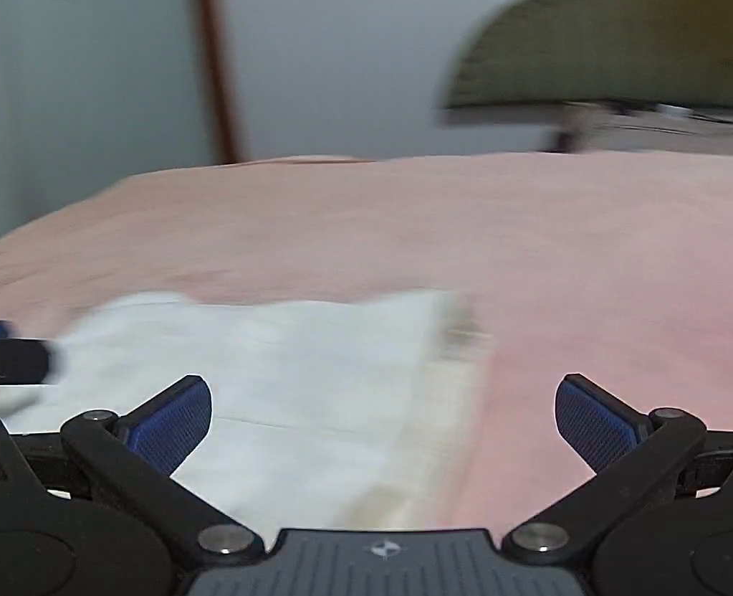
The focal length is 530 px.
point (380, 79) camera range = 160 cm
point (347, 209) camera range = 65 cm
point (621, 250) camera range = 45 cm
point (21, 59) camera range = 104 cm
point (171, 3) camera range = 154 cm
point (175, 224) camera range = 68 cm
